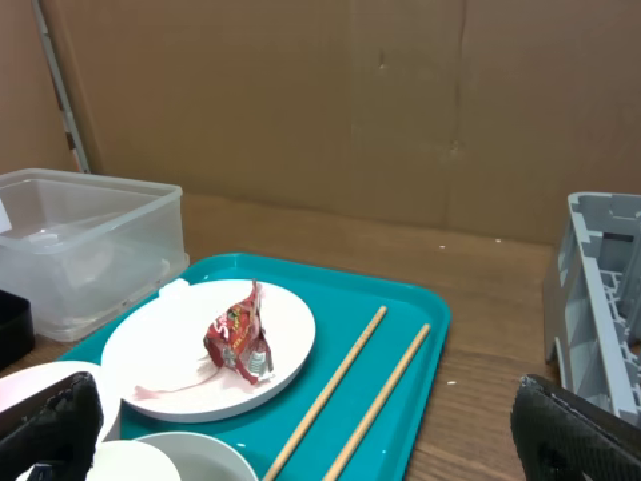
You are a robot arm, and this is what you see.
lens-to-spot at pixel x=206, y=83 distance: 0.72 metres
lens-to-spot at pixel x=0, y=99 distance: 0.87 metres
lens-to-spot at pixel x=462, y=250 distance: 0.57 metres
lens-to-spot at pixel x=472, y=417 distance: 0.32 metres
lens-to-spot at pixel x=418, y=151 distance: 0.60 metres
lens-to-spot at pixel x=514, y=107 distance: 0.52 metres
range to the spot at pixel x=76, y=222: 0.62 metres
